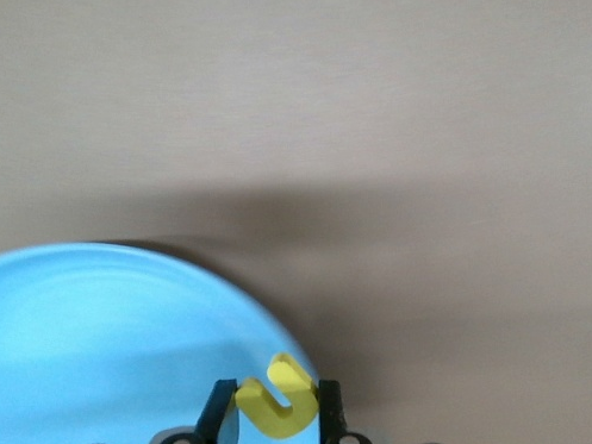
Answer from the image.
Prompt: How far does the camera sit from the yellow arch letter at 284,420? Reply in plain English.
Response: About 149 mm from the camera.

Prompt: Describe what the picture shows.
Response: Seen from a wrist camera, two black gripper fingers grasp a yellow, S-like piece over a round blue plate or dish, with soft shadows on the greyish-beige surface around it.

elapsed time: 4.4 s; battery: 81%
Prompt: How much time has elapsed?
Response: 4.4 s

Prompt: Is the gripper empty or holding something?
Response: The gripper is holding something between its two dark fingers.

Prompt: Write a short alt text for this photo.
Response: A gripper holds a curved yellow piece above the edge of a round blue dish on a plain greyish-beige surface.

